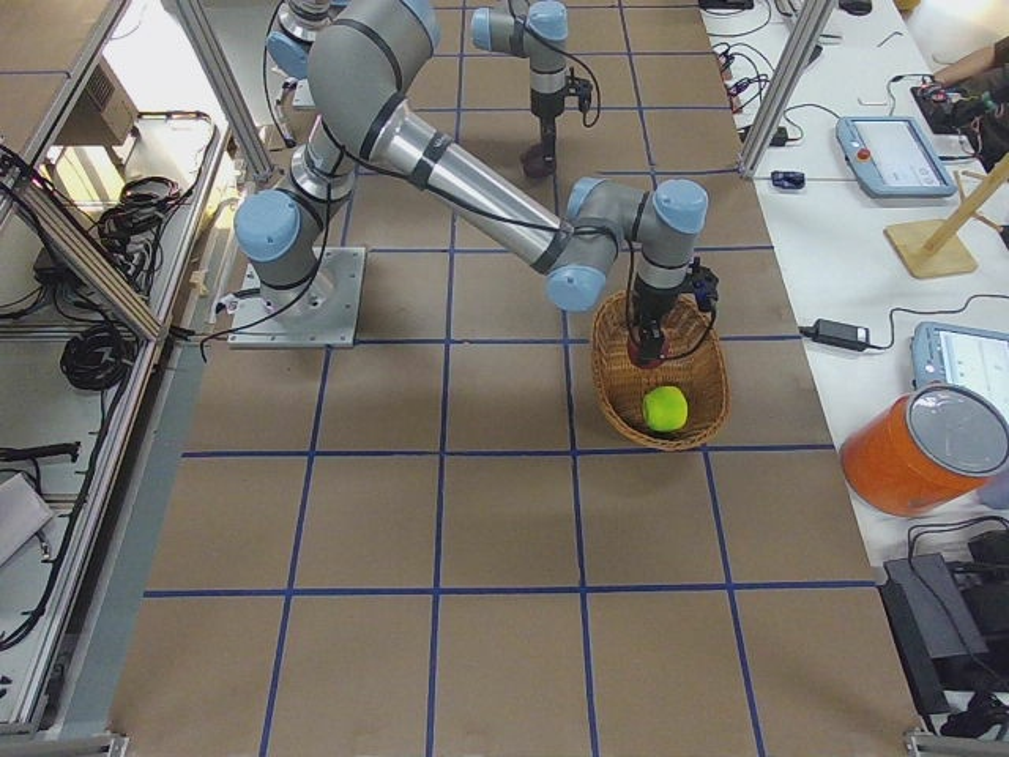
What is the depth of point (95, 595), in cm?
171.1
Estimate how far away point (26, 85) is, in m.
1.552
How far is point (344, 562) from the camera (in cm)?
97.2
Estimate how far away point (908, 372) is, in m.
1.209
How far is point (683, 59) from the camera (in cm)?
165.2
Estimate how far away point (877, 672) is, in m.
0.881
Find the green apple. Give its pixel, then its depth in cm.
(666, 407), 100.5 cm
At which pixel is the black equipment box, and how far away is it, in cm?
(949, 622), 90.1 cm
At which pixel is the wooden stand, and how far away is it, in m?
(929, 248), 1.369 m
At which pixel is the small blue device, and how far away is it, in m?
(779, 178), 1.494 m
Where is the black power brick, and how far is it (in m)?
(823, 330), 1.264 m
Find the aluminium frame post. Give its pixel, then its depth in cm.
(807, 33), 110.1 cm
